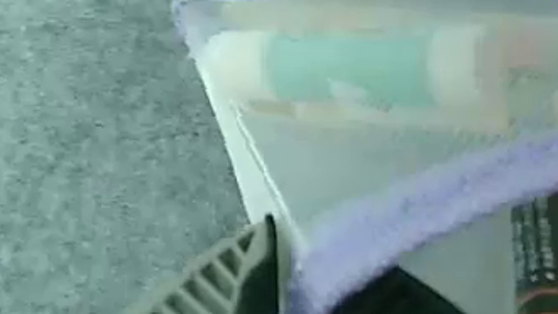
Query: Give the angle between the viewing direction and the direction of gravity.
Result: 6°.
